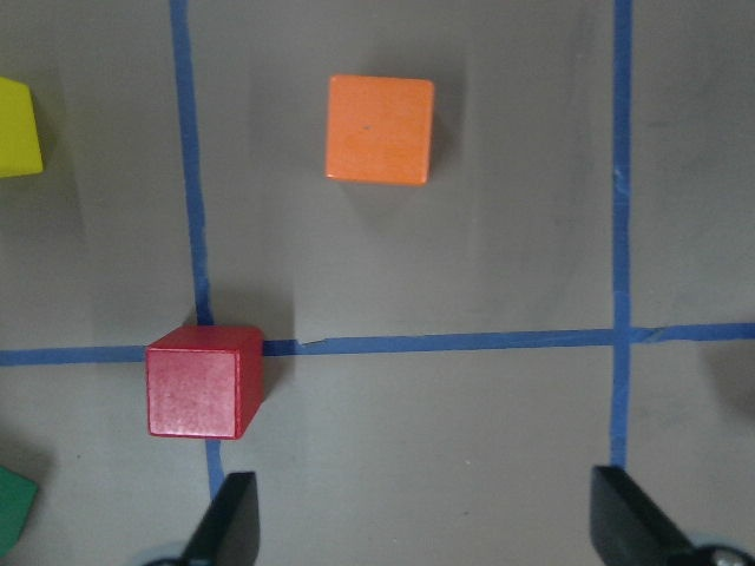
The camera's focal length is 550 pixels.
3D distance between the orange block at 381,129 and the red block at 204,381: 15.4 cm
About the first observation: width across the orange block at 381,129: 5.0 cm
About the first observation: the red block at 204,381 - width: 6.5 cm
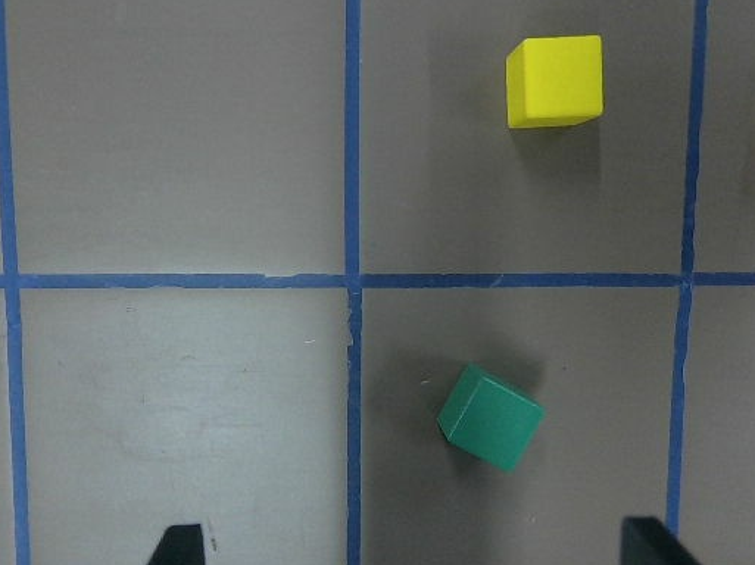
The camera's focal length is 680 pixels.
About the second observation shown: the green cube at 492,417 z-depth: 44.9 cm
